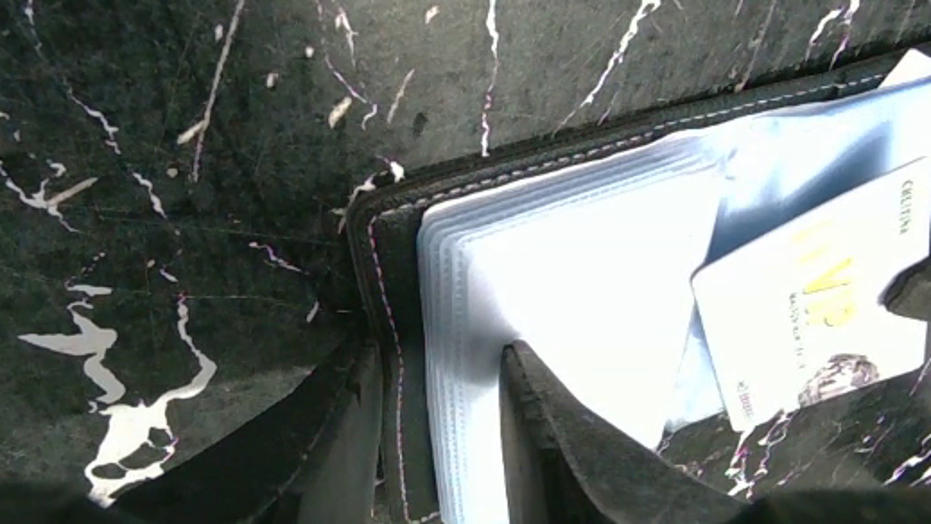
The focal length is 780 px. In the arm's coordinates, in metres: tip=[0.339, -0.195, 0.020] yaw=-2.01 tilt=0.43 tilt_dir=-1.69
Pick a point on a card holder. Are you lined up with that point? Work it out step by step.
Card holder: at (386, 214)
Where the gripper would land: (436, 350)
Gap right in the image: about -0.006 m
Gap up in the image: about 0.032 m
Image right, in the arm's axes = (cos(yaw), sin(yaw)) = (cos(-2.01), sin(-2.01)) = (-0.425, -0.905)
Image up, in the arm's axes = (-sin(yaw), cos(yaw)) = (0.905, -0.425)
Move = gap right * image right + gap up * image up = -0.006 * (-0.425, -0.905) + 0.032 * (0.905, -0.425) = (0.032, -0.008) m
Target = tip + move = (0.339, -0.195) + (0.032, -0.008) = (0.371, -0.203) m
Distance to move = sqrt(0.032^2 + (-0.008)^2) = 0.033 m
Lined up (within 0.02 m)? 0.033 >= 0.02, so no
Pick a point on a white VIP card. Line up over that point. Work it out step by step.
White VIP card: at (808, 340)
Where the gripper would land: (436, 350)
Gap right in the image: about 0.096 m
Gap up in the image: about -0.030 m
Image right, in the arm's axes = (cos(yaw), sin(yaw)) = (cos(-2.01), sin(-2.01)) = (-0.425, -0.905)
Image up, in the arm's axes = (-sin(yaw), cos(yaw)) = (0.905, -0.425)
Move = gap right * image right + gap up * image up = 0.096 * (-0.425, -0.905) + (-0.030) * (0.905, -0.425) = (-0.068, -0.074) m
Target = tip + move = (0.339, -0.195) + (-0.068, -0.074) = (0.271, -0.269) m
Distance to move = sqrt((-0.068)^2 + (-0.074)^2) = 0.100 m
Already lined up (within 0.02 m)? 0.100 >= 0.02, so no
